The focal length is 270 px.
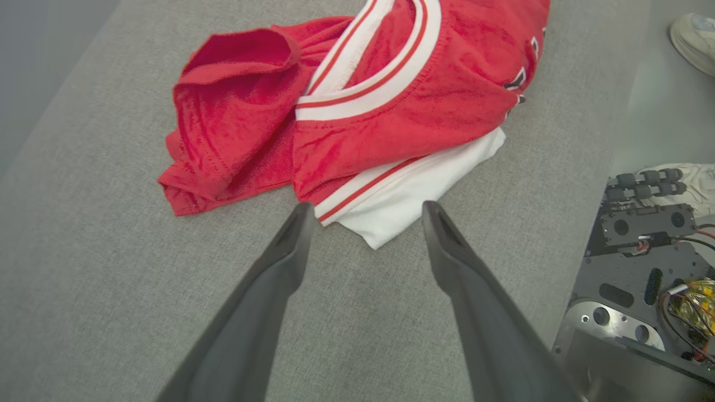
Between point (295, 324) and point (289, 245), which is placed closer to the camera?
point (289, 245)

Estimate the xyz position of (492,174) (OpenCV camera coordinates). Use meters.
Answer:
(0.107, -0.014, 0.215)

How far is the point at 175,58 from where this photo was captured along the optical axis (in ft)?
0.755

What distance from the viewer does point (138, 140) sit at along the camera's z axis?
0.214m

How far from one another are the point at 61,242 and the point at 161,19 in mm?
210

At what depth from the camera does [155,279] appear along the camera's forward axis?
0.192m

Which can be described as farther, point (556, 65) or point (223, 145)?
point (556, 65)

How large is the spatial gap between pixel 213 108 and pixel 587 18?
338mm

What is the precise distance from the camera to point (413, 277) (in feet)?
0.653

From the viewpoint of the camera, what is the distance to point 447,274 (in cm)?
8.0

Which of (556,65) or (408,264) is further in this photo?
(556,65)

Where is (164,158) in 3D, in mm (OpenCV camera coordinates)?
(-150, -27, 210)

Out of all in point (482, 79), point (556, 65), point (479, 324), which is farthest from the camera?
point (556, 65)

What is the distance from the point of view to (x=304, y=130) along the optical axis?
184 millimetres

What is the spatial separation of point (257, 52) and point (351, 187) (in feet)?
0.339

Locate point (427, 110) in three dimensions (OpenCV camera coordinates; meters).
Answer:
(0.045, -0.052, 0.173)

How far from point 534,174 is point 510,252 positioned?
0.221 ft

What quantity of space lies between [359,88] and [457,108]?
6.3 centimetres

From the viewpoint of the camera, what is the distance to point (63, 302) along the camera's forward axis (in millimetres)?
191

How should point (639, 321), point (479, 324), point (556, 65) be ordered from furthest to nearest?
point (639, 321)
point (556, 65)
point (479, 324)

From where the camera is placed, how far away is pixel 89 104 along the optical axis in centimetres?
22.9

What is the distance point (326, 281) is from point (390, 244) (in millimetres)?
53

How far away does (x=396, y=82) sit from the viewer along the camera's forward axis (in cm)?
17.7
